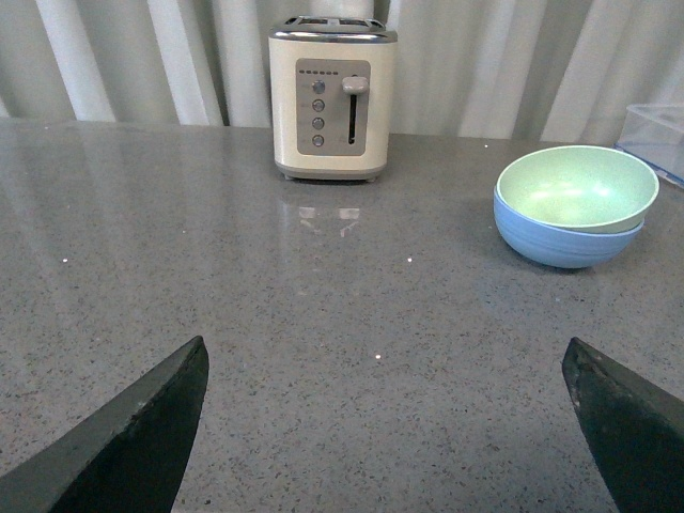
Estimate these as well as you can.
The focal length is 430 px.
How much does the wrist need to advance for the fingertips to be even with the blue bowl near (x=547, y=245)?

0.251 meters

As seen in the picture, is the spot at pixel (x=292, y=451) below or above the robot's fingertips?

below

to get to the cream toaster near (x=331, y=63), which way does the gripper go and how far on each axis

left: 0.019 meters, then up: 0.025 meters, then forward: 0.443 meters

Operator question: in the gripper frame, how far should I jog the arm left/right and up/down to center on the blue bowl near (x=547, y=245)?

right: 0.172 meters, then down: 0.103 meters

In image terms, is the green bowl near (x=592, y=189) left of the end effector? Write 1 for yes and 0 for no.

0

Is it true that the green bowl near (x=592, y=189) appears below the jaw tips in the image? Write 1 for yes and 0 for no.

0

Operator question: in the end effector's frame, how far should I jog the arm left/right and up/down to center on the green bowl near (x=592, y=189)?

right: 0.251 meters, then down: 0.084 meters

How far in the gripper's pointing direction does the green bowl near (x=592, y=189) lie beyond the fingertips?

0.338 meters

